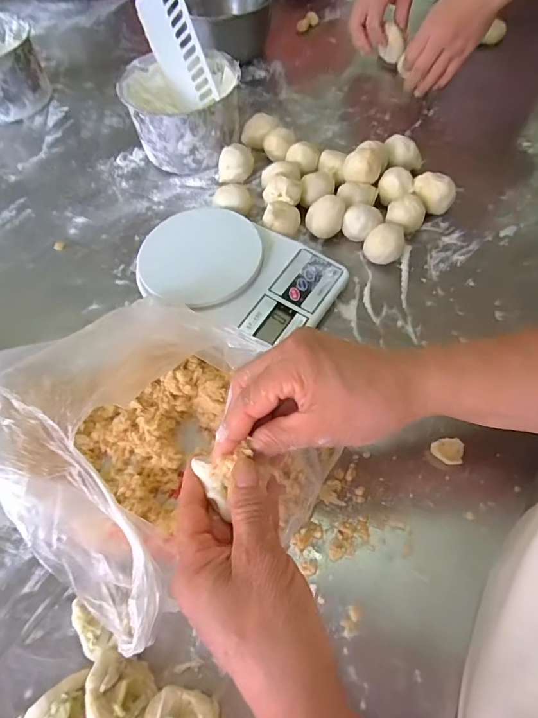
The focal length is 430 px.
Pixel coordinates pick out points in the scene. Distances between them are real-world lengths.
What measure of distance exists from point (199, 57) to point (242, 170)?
130 millimetres

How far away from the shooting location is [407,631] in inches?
12.34

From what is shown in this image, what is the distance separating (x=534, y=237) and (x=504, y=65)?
0.388 meters

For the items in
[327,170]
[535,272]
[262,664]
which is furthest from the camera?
[327,170]

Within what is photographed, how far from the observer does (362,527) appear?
348 mm

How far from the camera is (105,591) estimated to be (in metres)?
0.302

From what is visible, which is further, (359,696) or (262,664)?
(359,696)

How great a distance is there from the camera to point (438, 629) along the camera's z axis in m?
0.312

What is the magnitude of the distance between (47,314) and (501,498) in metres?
0.497

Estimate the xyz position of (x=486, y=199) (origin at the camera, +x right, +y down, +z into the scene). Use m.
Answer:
(0.268, -0.196, 0.529)

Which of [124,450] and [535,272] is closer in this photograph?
[124,450]

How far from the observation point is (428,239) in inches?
19.89

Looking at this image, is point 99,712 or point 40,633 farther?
point 40,633

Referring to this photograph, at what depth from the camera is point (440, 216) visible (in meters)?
0.514

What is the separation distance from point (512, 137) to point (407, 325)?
383 mm

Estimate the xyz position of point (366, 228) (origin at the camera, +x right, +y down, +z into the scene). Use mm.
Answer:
(110, -147, 485)

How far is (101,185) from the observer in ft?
1.938

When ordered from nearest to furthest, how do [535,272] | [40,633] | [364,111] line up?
1. [40,633]
2. [535,272]
3. [364,111]

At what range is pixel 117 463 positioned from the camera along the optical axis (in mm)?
388

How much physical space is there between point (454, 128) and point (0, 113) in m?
0.681

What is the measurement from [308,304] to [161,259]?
6.47 inches

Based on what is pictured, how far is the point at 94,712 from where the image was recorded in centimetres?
27.3

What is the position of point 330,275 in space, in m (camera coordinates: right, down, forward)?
(0.067, -0.090, 0.463)
